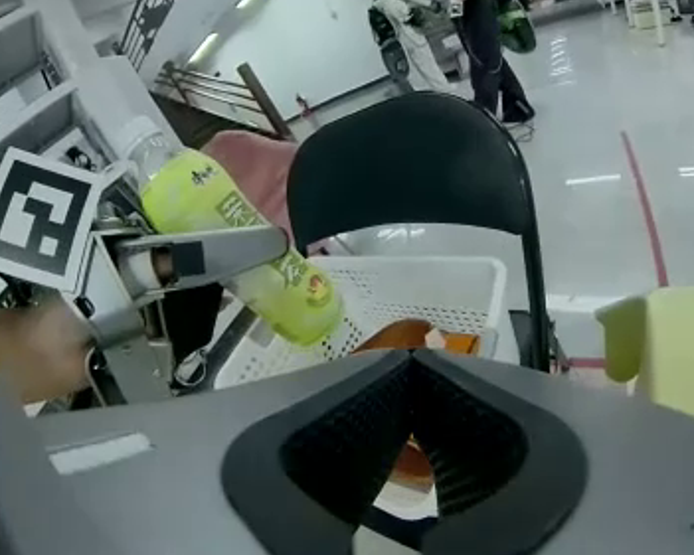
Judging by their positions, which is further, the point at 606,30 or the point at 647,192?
the point at 606,30

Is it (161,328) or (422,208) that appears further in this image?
(422,208)

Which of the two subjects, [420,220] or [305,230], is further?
[305,230]

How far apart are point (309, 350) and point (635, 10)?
4.21 meters

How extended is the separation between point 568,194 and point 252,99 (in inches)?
189.30

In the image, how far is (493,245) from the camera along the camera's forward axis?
1133mm

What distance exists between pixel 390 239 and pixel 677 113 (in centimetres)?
175.3

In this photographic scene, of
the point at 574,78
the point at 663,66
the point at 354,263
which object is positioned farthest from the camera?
the point at 574,78

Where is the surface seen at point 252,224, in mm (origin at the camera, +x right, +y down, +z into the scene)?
(-70, -37, 218)

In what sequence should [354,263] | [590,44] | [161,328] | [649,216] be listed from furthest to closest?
1. [590,44]
2. [649,216]
3. [354,263]
4. [161,328]

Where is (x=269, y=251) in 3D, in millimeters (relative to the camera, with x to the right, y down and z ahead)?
(-51, -16, 201)

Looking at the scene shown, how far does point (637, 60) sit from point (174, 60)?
7.01m

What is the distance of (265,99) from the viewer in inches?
150.51

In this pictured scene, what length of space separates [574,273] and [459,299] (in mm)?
739

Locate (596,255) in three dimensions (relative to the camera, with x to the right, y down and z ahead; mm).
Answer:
(829, -31, 799)

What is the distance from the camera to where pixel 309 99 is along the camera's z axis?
4.68 meters

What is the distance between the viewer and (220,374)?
1.426ft

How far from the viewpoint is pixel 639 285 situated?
25.46 inches

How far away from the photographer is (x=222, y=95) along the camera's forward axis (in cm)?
457.5

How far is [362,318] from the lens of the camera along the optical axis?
59.5cm

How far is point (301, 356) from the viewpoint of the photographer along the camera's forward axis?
0.52 metres

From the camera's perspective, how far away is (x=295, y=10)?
136.99 inches

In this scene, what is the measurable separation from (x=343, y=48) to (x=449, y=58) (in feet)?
5.67
